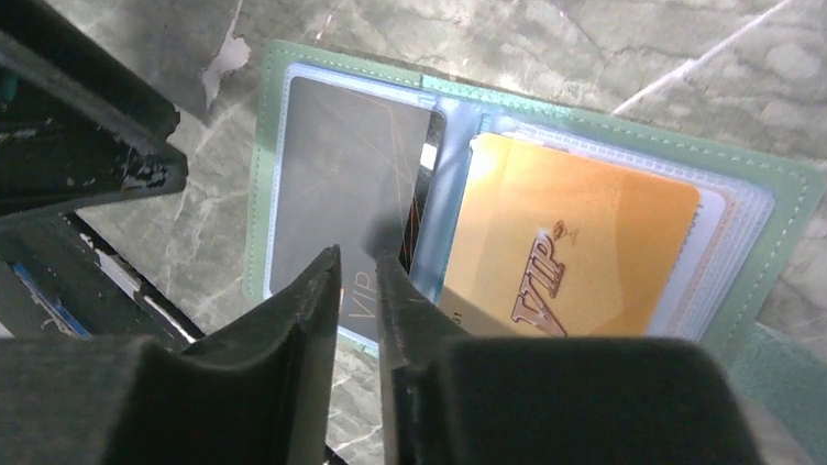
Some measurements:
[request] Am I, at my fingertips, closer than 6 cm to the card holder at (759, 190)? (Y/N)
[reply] N
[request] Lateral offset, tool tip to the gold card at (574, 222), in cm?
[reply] 6.2 cm right
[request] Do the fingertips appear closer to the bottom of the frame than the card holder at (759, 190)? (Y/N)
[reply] Y
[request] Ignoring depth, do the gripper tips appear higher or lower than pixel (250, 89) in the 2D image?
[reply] lower
